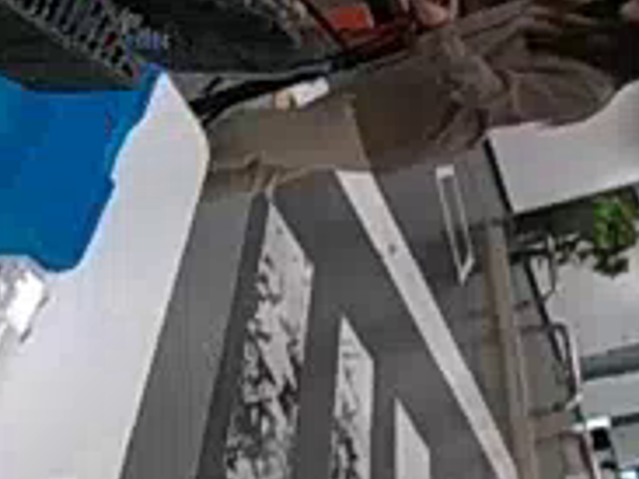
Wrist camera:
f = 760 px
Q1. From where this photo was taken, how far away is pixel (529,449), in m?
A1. ~6.981 m.

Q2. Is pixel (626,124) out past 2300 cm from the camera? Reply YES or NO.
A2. NO.

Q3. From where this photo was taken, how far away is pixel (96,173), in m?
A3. ~0.635 m.

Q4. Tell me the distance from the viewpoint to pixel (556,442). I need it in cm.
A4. ~799.7 cm.

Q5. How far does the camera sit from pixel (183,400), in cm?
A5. ~220.9 cm.

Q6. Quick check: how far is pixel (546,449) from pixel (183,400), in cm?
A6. ~659.9 cm.

